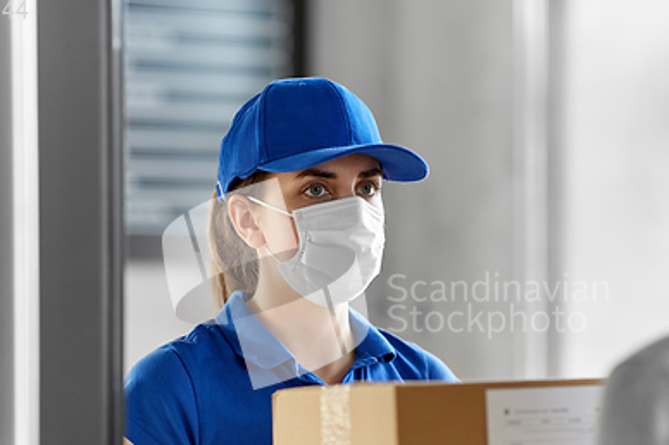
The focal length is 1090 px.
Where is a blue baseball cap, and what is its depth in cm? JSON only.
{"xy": [307, 133], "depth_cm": 139.6}
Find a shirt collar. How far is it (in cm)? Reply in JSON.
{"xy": [278, 352], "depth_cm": 145.1}
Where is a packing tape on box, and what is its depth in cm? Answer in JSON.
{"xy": [335, 421], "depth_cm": 110.4}
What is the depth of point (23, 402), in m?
1.079
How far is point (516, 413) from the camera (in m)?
1.094
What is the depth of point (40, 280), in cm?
107.5
